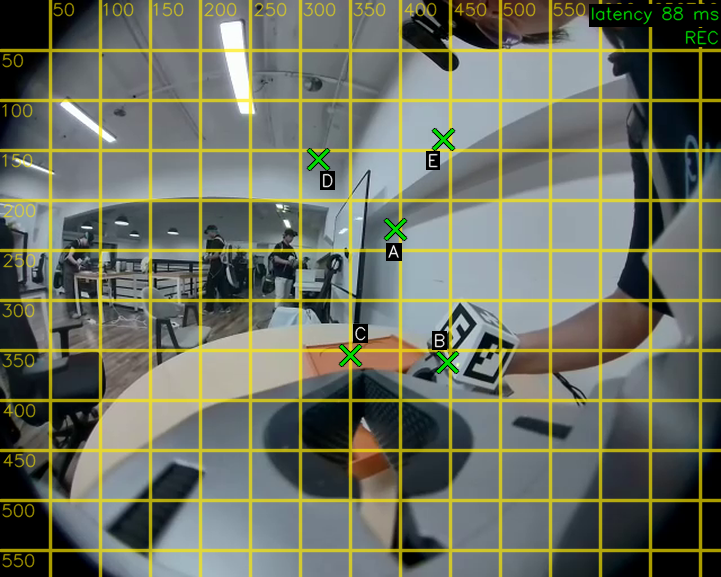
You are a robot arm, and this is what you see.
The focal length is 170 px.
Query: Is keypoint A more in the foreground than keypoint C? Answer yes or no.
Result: No.
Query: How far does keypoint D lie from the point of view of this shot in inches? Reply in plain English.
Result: Judging by eye, keypoint D is 104.2 inches from the camera.
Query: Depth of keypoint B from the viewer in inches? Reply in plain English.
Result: From where the picture was taken, keypoint B is about 7.2 inches away.
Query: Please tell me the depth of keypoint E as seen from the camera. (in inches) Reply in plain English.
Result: In this image, the depth of keypoint E is roughly 21.9 inches.
